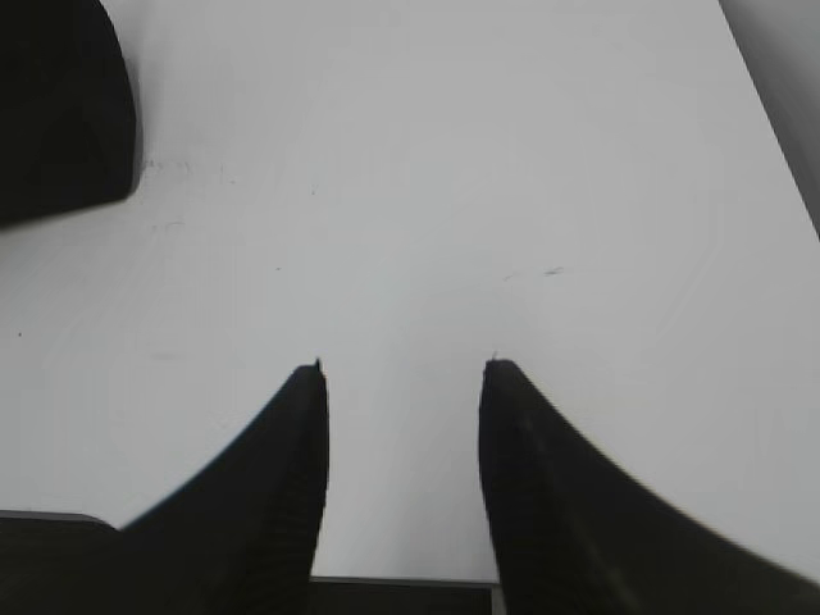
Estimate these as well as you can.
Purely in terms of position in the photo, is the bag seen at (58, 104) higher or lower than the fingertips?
In the photo, the bag seen at (58, 104) appears higher than the fingertips.

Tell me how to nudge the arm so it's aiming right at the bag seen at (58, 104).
177 mm to the left and 22 mm up in the gripper's own frame.

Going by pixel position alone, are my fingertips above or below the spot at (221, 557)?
In the image, the fingertips are above the spot at (221, 557).

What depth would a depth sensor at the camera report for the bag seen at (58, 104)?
Roughly 331 mm from the viewpoint.

